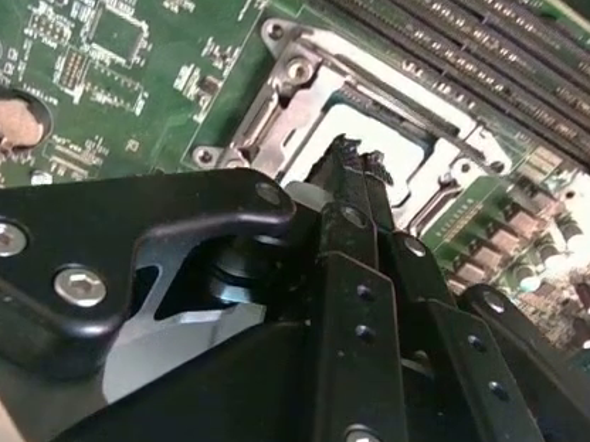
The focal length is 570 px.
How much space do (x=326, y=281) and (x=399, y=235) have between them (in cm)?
4.3

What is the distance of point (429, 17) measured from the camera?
175 mm

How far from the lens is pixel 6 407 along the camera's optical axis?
6.4 centimetres

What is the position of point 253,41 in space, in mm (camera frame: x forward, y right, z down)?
(187, -14, -60)

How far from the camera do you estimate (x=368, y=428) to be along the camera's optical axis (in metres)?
0.07

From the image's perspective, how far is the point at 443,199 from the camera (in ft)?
0.69

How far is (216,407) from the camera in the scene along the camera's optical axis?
6.8cm

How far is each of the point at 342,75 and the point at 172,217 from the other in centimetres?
11.1

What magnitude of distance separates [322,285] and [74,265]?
37 mm

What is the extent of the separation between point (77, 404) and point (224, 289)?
4.5 cm

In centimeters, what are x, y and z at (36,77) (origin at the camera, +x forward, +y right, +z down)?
(20.2, -9.3, -5.2)

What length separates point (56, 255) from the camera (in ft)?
0.24

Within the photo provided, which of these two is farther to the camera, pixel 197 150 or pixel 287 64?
pixel 197 150

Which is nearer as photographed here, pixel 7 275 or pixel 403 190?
pixel 7 275

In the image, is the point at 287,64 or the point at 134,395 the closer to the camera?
the point at 134,395

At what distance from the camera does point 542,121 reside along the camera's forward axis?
0.634 feet

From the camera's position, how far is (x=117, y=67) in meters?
0.20

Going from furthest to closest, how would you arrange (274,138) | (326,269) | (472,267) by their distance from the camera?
(472,267), (274,138), (326,269)

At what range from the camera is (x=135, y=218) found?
8.7cm

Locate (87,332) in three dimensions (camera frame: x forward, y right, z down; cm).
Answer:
(6.7, -2.4, 1.3)

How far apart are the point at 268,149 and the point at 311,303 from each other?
119mm

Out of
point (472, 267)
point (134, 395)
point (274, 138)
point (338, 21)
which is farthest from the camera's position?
point (472, 267)
